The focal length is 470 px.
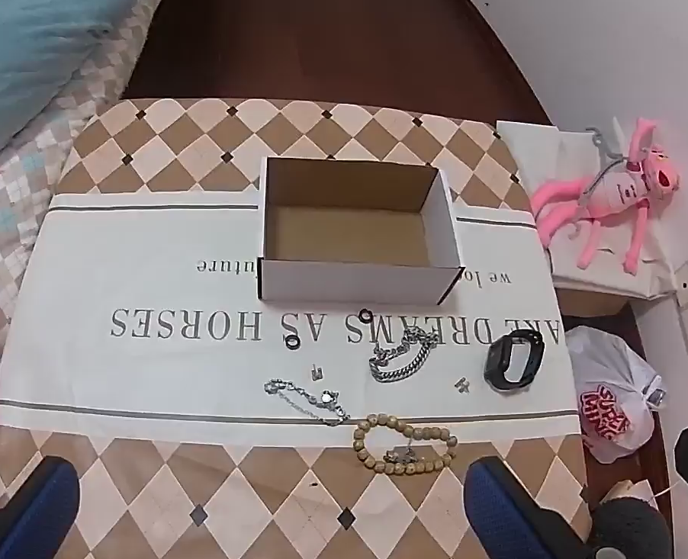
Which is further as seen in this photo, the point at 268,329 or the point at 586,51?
the point at 586,51

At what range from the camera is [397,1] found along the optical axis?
1.708 meters

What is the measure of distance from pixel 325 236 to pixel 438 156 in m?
0.203

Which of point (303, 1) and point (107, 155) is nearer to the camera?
point (107, 155)

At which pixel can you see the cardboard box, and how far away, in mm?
[361, 274], 404 mm

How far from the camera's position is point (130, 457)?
1.117 feet

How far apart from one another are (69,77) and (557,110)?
1.261 m

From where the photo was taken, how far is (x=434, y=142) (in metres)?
0.585

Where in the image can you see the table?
[190, 538]

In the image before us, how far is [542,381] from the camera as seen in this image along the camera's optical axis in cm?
43.8

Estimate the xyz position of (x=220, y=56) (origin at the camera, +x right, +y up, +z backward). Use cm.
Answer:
(-36.4, 72.1, -133.8)

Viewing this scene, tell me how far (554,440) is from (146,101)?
631 millimetres

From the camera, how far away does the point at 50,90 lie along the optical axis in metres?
0.486

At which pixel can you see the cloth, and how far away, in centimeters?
(129,293), 41.6 centimeters

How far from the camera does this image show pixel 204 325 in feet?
1.354

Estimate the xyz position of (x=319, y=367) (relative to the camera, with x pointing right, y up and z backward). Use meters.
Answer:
(-0.021, -0.078, -0.409)

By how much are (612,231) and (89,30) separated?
104.8 cm

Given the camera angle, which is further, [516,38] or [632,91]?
[516,38]

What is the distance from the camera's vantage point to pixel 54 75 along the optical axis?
1.571 ft

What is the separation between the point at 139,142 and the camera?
51.8 cm
